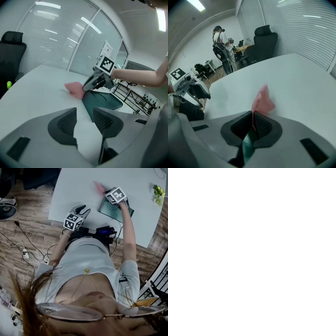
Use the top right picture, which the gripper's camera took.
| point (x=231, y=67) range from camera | 48 inches |
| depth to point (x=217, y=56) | 38 inches |
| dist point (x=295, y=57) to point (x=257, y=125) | 25 inches |
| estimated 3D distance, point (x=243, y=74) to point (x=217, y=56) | 45 inches |
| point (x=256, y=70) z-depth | 14 inches |
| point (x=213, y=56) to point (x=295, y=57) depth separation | 67 inches |
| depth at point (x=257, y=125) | 3 inches |
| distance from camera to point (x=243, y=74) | 14 inches |
